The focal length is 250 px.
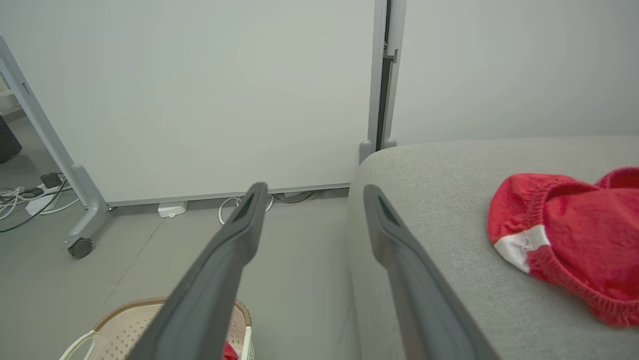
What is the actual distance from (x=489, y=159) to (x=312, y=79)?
47.3 cm

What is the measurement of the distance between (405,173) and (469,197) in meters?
0.106

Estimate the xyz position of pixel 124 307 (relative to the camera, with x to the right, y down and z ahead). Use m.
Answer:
(-0.361, 0.241, 0.439)

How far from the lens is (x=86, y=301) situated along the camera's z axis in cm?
62.3

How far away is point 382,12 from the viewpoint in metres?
0.595

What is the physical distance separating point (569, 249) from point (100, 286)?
3.224 ft

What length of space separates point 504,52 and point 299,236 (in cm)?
80.0

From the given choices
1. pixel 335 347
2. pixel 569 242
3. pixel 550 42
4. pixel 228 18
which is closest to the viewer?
pixel 569 242

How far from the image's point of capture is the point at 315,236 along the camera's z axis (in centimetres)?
77.7

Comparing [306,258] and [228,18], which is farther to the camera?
[306,258]

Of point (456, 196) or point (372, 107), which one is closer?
point (456, 196)

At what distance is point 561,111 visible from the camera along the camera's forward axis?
76.1 centimetres

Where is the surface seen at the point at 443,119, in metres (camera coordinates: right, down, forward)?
(0.396, -0.186, 0.761)

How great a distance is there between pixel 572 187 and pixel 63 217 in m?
1.458

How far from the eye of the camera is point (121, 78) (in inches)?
25.21

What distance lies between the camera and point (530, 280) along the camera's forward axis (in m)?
0.223

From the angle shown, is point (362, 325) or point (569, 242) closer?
point (569, 242)

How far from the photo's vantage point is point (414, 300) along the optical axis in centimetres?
6.1

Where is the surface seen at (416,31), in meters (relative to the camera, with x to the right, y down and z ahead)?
(0.256, -0.380, 0.621)

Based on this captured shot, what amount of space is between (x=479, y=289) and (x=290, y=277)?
0.514 meters

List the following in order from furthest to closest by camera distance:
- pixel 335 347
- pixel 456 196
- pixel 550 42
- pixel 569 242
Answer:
pixel 550 42 > pixel 335 347 > pixel 456 196 > pixel 569 242

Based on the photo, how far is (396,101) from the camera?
72.4 centimetres

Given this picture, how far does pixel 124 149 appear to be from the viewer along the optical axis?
2.476ft
